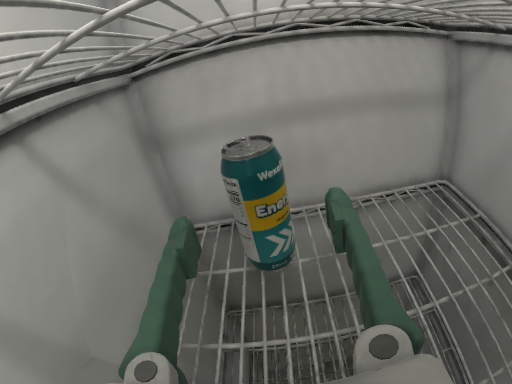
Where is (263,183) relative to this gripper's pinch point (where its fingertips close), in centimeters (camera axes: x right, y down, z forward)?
(0.3, -2.9, 1.1)

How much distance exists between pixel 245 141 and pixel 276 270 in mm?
131

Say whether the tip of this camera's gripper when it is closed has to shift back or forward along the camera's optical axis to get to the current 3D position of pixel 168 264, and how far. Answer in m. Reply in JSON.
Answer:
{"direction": "back", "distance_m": 0.049}

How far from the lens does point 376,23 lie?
0.206 m

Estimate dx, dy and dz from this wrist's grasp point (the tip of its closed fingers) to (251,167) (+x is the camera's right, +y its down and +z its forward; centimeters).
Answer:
(-0.6, -4.1, 0.5)

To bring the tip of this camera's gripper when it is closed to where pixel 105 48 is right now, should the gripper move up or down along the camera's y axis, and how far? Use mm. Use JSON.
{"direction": "up", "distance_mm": 116}

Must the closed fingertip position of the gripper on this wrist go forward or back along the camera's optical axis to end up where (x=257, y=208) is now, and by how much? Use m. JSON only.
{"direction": "forward", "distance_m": 0.021}

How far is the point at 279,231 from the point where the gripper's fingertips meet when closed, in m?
0.044

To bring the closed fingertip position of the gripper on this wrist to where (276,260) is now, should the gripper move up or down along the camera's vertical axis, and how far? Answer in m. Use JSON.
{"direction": "down", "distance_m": 0.044}

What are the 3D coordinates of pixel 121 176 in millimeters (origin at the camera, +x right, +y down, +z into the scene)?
(-140, -16, 226)

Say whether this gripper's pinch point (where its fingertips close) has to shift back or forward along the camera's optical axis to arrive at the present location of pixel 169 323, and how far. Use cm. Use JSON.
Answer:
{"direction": "back", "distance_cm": 8.2}

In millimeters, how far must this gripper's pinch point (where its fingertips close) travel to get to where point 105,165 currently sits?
157

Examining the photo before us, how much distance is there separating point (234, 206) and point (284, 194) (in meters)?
0.044

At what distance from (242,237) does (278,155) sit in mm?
86

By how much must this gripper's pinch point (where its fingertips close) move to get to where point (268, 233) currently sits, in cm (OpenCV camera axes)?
(0.8, 1.4, 3.5)

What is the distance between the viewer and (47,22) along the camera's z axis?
0.113m

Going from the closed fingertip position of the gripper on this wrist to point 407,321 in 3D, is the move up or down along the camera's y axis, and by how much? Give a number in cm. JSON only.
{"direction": "down", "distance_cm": 2.0}

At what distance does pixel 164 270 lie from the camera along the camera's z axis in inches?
4.79

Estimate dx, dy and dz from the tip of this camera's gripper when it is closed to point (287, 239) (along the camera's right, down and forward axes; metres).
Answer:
(0.027, 0.022, 0.050)

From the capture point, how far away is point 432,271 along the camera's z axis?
0.373 metres
